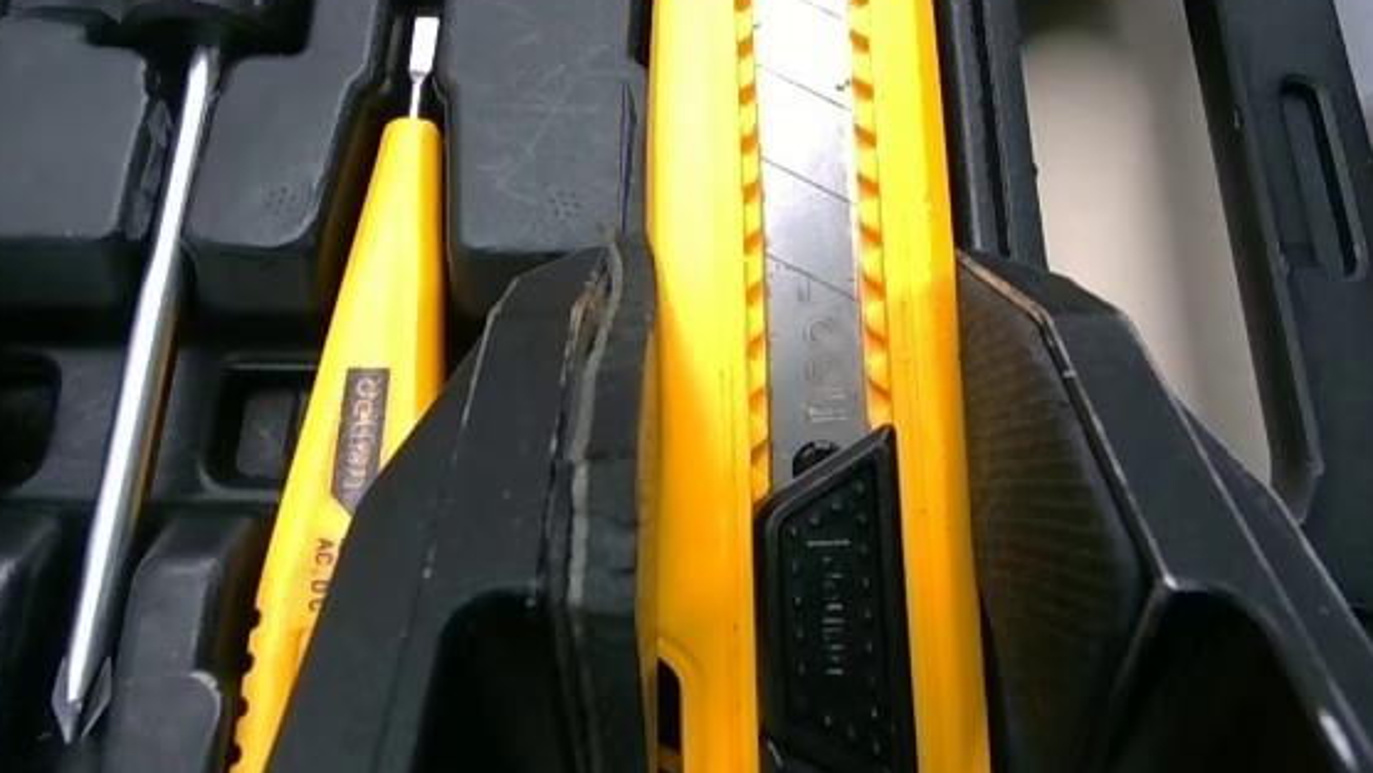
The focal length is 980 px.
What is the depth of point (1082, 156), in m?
0.124
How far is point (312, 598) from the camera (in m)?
0.091
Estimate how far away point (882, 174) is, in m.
0.099
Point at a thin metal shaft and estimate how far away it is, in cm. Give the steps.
Position in the image: (149, 356)
Edge pixels: (70, 740), (216, 49)
Span in pixels = sqrt((216 - 70)^2 + (740 - 49)^2) = 706 px
Actual span: about 7.4 cm
Depth = focal length * actual span / span in pixels = 980 * 7.4 / 706 = 10.3 cm
